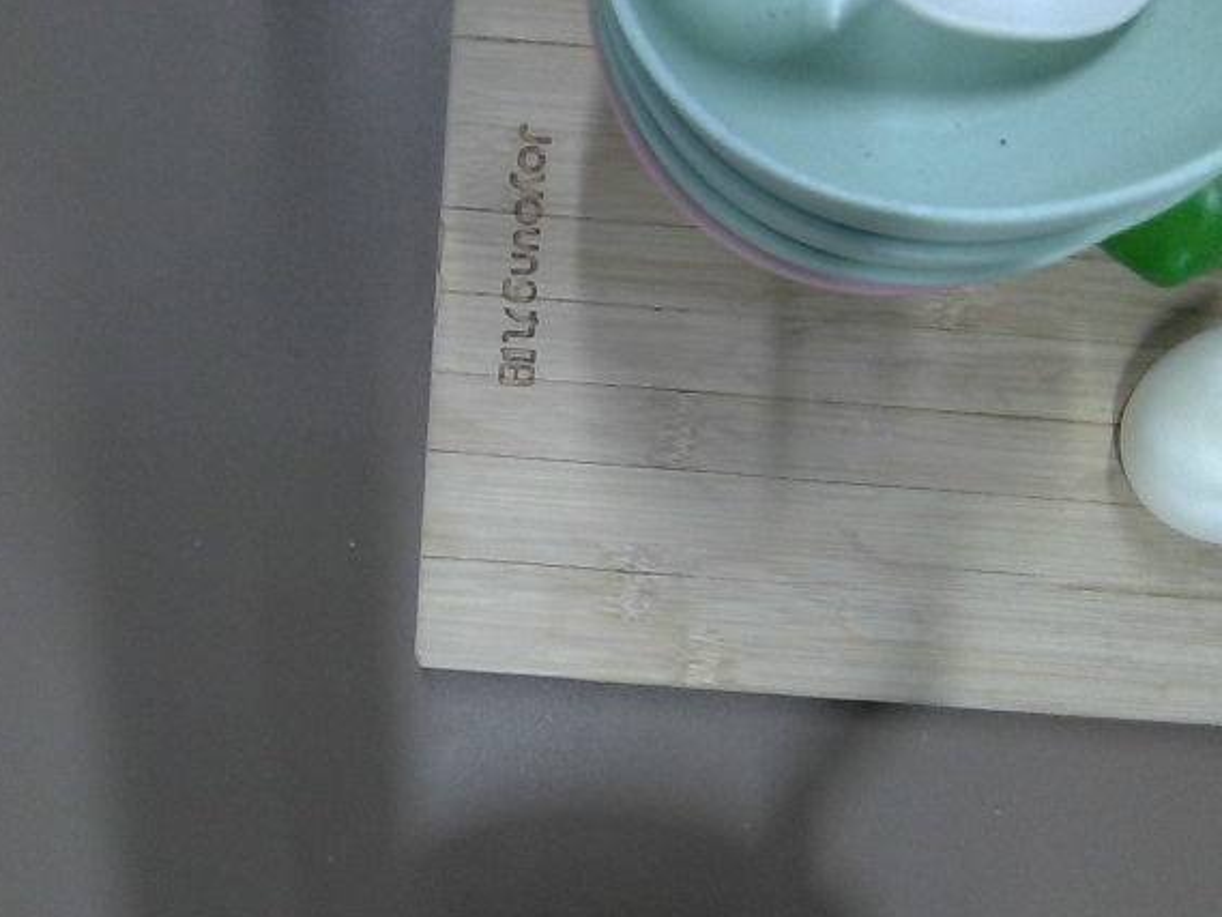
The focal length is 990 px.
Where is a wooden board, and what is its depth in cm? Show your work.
Location: (746, 482)
Opposite edges: (436, 328), (1139, 375)
Size in pixels = √((1139 - 436)² + (375 - 328)²) = 705 px
Real size ≈ 19.9 cm
Depth = focal length × real size / size in pixels = 990 × 19.9 / 705 = 27.9 cm
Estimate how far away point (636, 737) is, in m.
0.312
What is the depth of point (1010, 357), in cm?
28.0
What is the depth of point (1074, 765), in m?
0.312
